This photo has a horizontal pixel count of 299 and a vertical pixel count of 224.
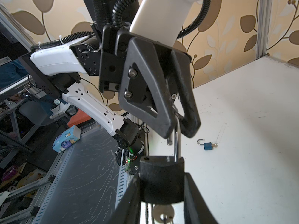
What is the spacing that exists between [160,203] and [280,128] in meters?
0.48

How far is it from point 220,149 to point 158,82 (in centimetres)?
40.6

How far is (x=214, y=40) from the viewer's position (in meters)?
0.61

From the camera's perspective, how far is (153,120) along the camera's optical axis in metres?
0.10

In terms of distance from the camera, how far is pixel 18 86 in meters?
0.70

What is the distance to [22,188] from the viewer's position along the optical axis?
0.71 meters

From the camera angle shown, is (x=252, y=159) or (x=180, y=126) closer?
(x=180, y=126)

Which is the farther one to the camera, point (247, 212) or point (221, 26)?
point (221, 26)

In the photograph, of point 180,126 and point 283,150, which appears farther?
point 283,150

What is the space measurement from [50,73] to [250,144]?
0.59m

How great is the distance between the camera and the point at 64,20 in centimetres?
55.2

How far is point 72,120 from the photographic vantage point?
956 mm

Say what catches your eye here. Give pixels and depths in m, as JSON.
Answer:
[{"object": "key", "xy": [163, 212], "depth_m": 0.086}, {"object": "black padlock", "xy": [160, 178], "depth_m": 0.084}, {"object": "small blue padlock", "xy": [208, 145], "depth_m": 0.416}]

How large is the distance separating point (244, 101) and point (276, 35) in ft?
1.25

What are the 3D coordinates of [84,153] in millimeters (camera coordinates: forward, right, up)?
(714, -335, -205)

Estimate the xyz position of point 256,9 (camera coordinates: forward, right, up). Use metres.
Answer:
(0.540, 0.515, 0.463)

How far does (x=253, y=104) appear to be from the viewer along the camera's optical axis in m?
0.45

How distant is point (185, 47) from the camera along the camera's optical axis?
62.5cm
